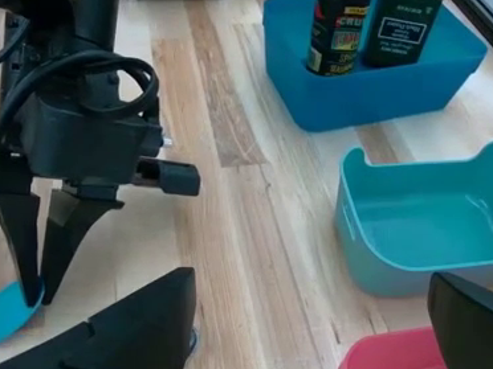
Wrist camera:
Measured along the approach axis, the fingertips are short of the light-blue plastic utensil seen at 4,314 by 127 mm.
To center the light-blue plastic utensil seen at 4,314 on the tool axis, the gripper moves 177 mm left and 94 mm down.
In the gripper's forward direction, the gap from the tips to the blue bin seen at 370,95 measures 296 mm.
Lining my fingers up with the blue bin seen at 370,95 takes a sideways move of 73 mm right.
